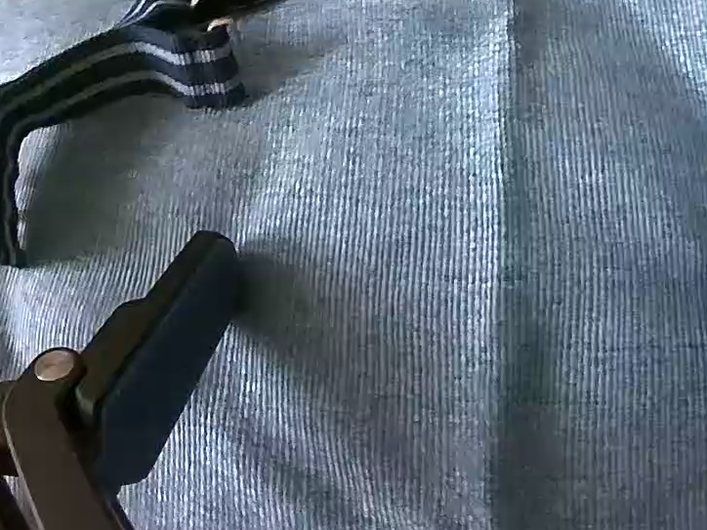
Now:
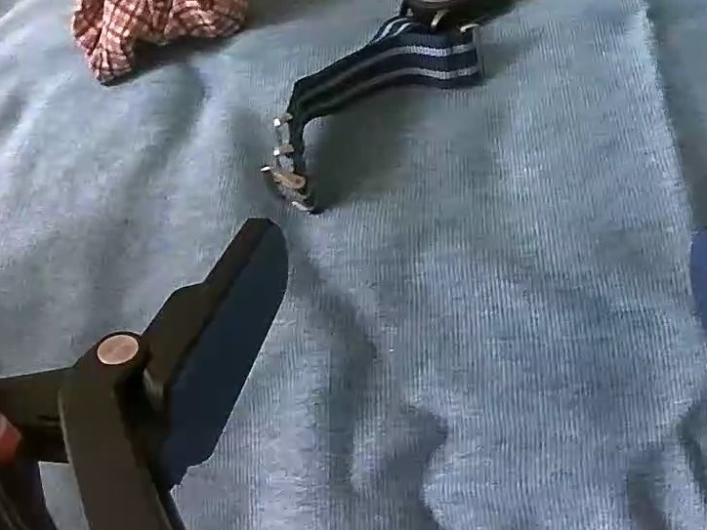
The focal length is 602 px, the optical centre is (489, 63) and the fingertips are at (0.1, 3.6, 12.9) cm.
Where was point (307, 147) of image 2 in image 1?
[23, 170]
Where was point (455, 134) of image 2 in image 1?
[188, 185]
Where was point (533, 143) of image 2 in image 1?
[290, 220]
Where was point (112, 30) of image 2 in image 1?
out of view
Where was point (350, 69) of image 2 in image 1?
[61, 73]
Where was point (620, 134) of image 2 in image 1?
[418, 230]
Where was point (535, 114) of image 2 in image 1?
[303, 170]
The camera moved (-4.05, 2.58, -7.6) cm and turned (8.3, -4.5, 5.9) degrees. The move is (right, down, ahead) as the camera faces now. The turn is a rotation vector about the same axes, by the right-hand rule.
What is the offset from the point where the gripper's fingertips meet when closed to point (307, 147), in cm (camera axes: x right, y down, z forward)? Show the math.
Match in image 1: (23, 170)
Lens distortion: too large to triangulate
Depth ~ 19.2 cm
Right of the camera ~ -6.0 cm
Down from the camera ~ 2.8 cm
Offset = (right, down, depth) - fingertips = (-6.0, 2.8, 19.2) - (0.1, 3.6, 12.9) = (-6.1, -0.8, 6.3) cm
Between the fingers? no
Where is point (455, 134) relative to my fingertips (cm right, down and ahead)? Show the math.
Match in image 1: (188, 185)
Lens distortion: too large to triangulate
Depth ~ 18.9 cm
Right of the camera = (x - centre x) * depth / focal length = (455 - 489) * 18.9 / 602 = -1.1 cm
Down from the camera = (y - centre y) * depth / focal length = (134 - 63) * 18.9 / 602 = 2.2 cm
Offset = (right, down, depth) - fingertips = (-1.1, 2.2, 18.9) - (0.1, 3.6, 12.9) = (-1.2, -1.4, 6.0) cm
Between the fingers? no
